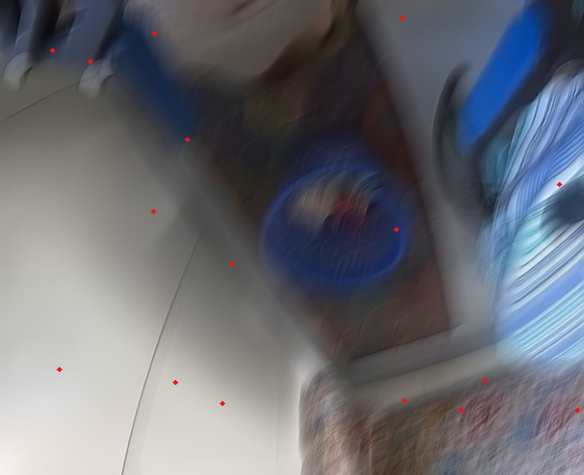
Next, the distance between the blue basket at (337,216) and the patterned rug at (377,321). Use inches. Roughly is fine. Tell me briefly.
About 20 inches.
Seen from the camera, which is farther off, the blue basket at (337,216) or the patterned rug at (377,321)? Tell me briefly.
The more distant is the patterned rug.
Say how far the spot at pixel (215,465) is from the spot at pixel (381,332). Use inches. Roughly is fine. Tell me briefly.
Looks like 30 inches.
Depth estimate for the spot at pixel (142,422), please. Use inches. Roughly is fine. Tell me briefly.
Close to 15 inches.
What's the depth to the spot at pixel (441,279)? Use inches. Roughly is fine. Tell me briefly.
Around 36 inches.
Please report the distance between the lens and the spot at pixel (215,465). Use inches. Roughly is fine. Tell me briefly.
I'd say 18 inches.
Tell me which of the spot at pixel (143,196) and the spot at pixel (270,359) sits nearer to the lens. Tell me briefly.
Closer: the spot at pixel (143,196)
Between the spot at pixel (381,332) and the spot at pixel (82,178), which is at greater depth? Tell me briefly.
The spot at pixel (381,332), I'd say.
